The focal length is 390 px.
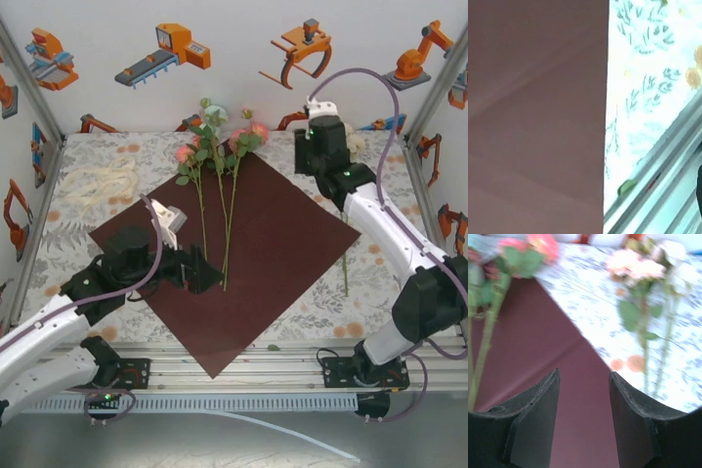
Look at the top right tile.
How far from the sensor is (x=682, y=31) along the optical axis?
19.59 inches

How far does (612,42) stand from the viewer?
43.1 centimetres

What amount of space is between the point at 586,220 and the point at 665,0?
295 millimetres

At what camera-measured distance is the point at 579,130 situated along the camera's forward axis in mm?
382

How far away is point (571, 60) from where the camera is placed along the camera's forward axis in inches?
15.58

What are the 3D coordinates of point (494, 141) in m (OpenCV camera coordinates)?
(-0.079, 0.022, 0.333)

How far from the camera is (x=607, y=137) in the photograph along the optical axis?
15.68 inches

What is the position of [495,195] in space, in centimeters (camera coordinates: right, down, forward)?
(-7.6, 6.7, 32.3)

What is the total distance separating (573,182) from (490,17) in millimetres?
174

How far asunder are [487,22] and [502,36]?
0.061ft

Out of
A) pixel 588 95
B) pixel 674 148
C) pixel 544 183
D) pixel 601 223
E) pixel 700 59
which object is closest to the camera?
pixel 544 183

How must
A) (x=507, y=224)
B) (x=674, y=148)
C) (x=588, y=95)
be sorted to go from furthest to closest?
(x=674, y=148) → (x=588, y=95) → (x=507, y=224)

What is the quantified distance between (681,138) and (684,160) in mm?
27

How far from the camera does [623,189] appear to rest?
1.296 feet

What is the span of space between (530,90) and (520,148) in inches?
2.23

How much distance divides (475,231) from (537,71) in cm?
15.7

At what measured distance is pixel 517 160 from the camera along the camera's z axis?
34.1 cm

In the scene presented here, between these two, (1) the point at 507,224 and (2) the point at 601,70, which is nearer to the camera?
(1) the point at 507,224

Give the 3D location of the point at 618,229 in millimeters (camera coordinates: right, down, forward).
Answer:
(34, 112, 382)

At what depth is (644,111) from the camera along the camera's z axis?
433 millimetres

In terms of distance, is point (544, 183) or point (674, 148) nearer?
point (544, 183)

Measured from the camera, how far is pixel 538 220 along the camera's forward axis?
0.339 meters
